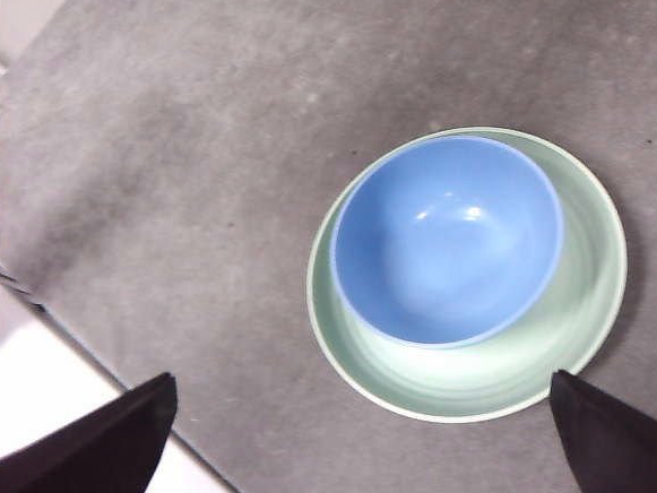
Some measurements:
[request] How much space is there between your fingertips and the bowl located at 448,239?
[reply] roughly 0.241 metres
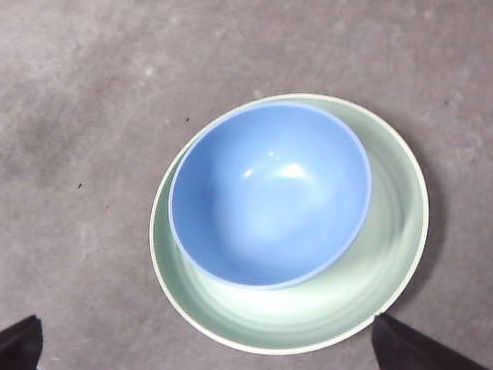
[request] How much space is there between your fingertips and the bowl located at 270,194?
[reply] roughly 0.240 metres
